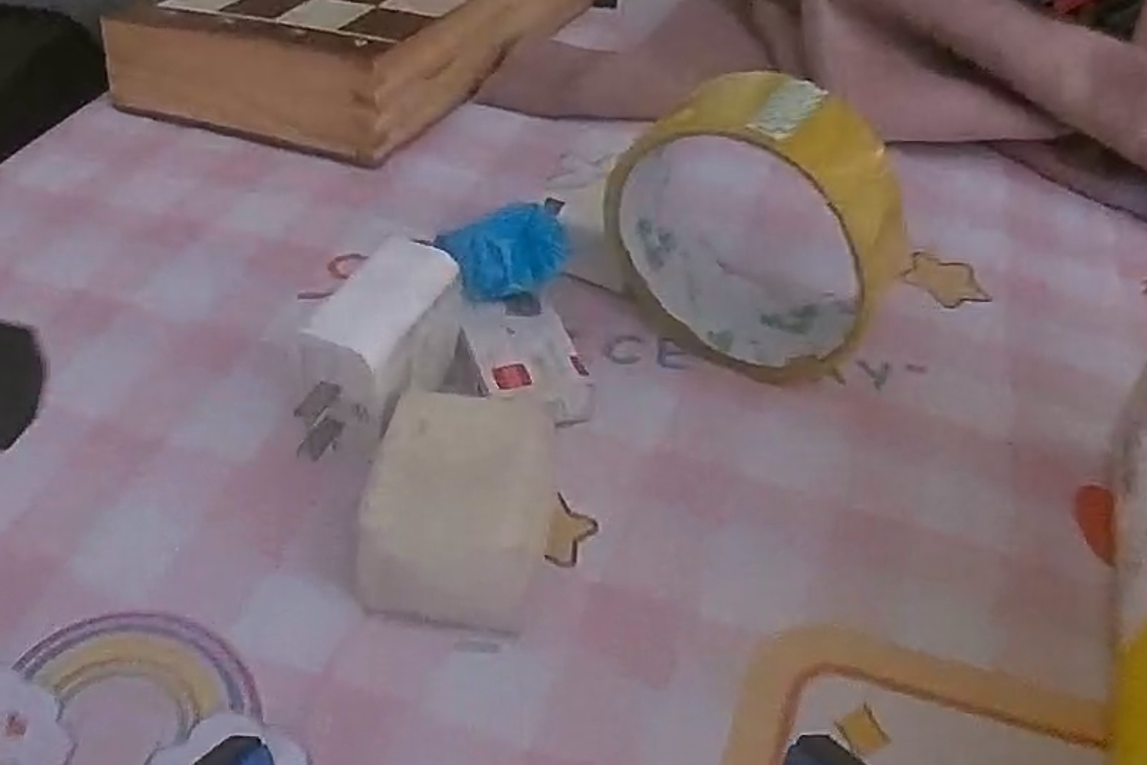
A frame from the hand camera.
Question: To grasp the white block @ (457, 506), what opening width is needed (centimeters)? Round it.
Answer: I'd say 5 cm.

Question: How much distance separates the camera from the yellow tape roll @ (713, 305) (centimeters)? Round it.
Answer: Roughly 35 cm from the viewpoint.

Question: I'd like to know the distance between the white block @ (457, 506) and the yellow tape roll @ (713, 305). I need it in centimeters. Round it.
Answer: That's roughly 14 cm.

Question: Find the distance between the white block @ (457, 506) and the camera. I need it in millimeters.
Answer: 257 mm.

